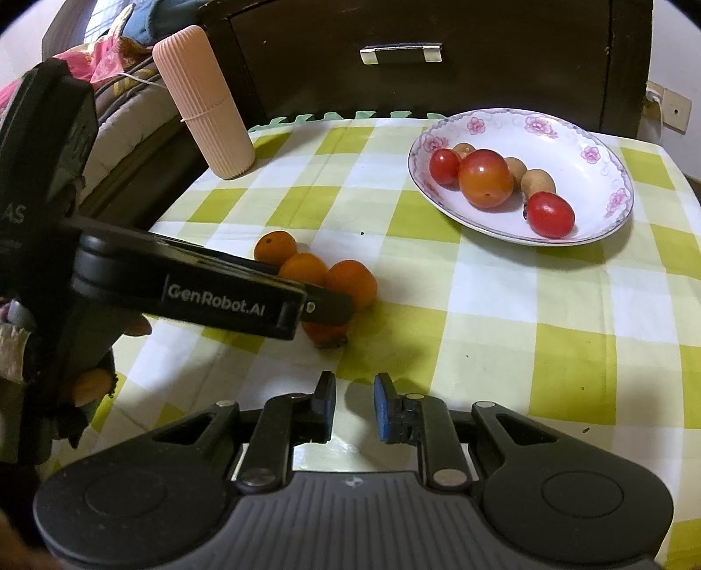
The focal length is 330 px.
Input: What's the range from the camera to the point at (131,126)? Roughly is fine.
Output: Roughly 29 cm.
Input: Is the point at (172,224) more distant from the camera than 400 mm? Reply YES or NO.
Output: NO.
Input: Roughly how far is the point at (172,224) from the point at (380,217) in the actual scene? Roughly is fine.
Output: Roughly 24 cm.
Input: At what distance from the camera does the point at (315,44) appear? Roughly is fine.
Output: Roughly 30 cm.
